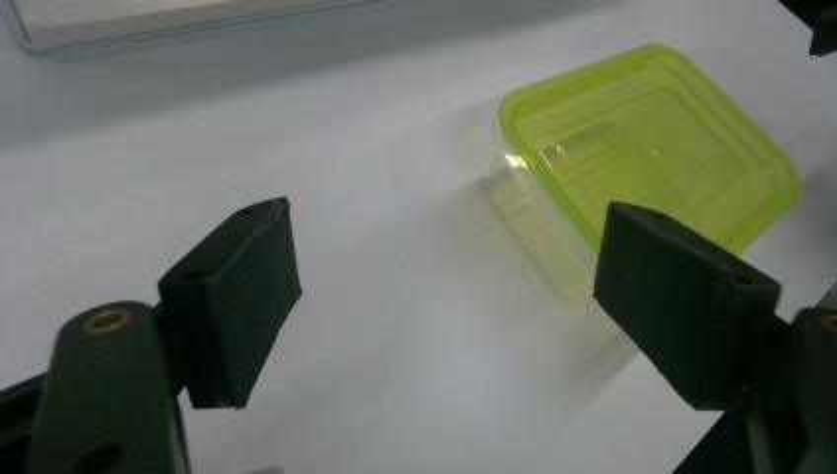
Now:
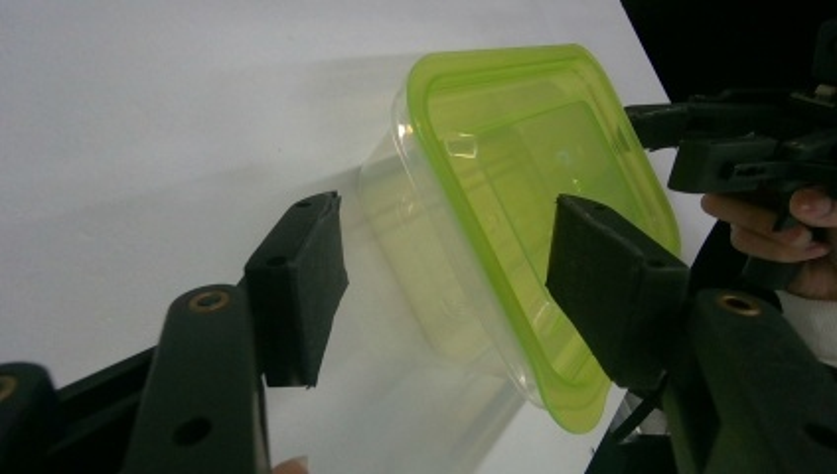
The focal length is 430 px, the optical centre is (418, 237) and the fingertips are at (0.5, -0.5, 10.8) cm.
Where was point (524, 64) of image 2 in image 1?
[594, 74]
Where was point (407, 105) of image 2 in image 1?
[501, 130]
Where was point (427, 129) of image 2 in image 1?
[520, 143]
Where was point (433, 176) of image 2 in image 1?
[533, 177]
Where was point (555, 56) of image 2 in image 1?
[629, 59]
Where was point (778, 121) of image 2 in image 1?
out of view
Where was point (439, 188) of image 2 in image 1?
[539, 185]
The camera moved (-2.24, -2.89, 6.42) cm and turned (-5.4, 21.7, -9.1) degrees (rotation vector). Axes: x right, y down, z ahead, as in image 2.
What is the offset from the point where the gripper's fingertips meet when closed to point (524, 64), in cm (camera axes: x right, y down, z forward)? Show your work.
In image 1: (594, 74)
Lens distortion: small
Corrected for the turn = (594, 74) rotated by (5.4, -21.7, 9.1) degrees = (451, 59)
Parallax in x = 451 - 524 = -73 px
Pixels from centre = 451 - 418 = 33 px
Depth = (focal length * move right - pixels from centre * move ahead) / parallax = (430 * (-2.24) - 33 * 6.42) / (-73) = (-963.2 - 211.86) / (-73) = -1175.06 / (-73) = 16.1 cm
Right of the camera = (x - centre x) * depth / focal length = (524 - 418) * 16.1 / 430 = 4.0 cm
Down from the camera = (y - centre y) * depth / focal length = (64 - 237) * 16.1 / 430 = -6.5 cm
From the fingertips = (right, down, depth) - fingertips = (4.0, -6.5, 16.1) - (0.5, -0.5, 10.8) = (3.5, -6.0, 5.3) cm
Between the fingers? no
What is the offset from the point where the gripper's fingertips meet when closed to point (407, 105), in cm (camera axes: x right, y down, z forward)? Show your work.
In image 1: (501, 130)
Lens distortion: small
Corrected for the turn = (501, 130) rotated by (5.4, -21.7, 9.1) degrees = (356, 88)
Parallax in x = 356 - 407 = -51 px
Pixels from centre = 356 - 418 = -62 px
Depth = (focal length * move right - pixels from centre * move ahead) / parallax = (430 * (-2.24) - (-62) * 6.42) / (-51) = (-963.2 - (-398.04)) / (-51) = -565.16 / (-51) = 11.1 cm
Right of the camera = (x - centre x) * depth / focal length = (407 - 418) * 11.1 / 430 = -0.3 cm
Down from the camera = (y - centre y) * depth / focal length = (105 - 237) * 11.1 / 430 = -3.4 cm
From the fingertips = (right, down, depth) - fingertips = (-0.3, -3.4, 11.1) - (0.5, -0.5, 10.8) = (-0.8, -2.9, 0.3) cm
Between the fingers? no
